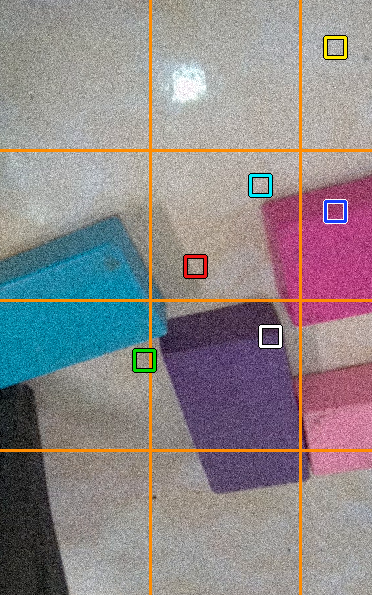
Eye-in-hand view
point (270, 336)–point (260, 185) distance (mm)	36
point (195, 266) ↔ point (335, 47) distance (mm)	56
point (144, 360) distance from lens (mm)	133
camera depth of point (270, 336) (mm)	112
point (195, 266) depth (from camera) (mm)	117
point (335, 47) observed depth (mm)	90
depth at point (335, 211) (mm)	97
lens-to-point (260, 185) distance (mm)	106
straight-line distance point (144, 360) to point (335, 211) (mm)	66
